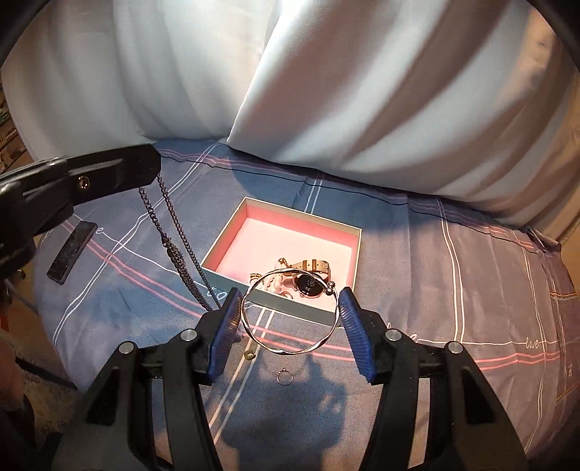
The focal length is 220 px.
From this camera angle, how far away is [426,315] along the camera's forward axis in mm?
286

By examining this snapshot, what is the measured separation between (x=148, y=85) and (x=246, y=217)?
42.3cm

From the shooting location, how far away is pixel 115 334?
22.9cm

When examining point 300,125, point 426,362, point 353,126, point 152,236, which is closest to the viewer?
point 426,362

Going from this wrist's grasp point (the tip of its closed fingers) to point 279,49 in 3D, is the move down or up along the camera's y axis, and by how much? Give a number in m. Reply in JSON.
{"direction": "up", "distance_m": 0.246}

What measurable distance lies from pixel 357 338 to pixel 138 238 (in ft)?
1.382

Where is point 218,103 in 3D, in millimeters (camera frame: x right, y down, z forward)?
(-164, -305, 439)

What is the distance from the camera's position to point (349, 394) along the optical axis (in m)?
0.212

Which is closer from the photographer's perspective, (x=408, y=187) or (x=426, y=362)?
(x=426, y=362)

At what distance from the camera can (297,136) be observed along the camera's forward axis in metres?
0.364

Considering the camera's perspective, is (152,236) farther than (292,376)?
Yes

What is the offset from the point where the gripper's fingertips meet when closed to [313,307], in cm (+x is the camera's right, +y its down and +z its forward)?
(2.8, 5.0, 12.6)

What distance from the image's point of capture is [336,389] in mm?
219

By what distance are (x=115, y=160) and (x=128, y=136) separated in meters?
0.733

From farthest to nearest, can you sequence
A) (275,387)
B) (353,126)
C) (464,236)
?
(464,236) → (353,126) → (275,387)

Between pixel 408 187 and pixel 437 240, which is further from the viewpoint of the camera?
pixel 408 187

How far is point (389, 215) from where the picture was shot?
42.6cm

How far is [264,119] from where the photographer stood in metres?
0.320

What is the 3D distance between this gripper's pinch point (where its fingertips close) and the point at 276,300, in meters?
0.152

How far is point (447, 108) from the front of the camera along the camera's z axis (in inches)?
9.49

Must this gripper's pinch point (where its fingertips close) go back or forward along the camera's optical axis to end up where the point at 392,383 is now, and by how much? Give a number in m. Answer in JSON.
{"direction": "back", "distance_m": 0.077}

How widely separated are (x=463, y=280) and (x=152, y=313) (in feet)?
1.743

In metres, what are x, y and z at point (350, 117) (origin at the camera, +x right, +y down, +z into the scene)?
(0.093, -0.175, 0.293)

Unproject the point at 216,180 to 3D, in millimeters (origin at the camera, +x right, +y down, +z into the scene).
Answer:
(-165, -122, 481)

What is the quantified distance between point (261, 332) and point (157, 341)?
14.8 centimetres

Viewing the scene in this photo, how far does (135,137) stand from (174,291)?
0.607 meters

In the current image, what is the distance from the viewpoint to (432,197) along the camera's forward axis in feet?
1.523
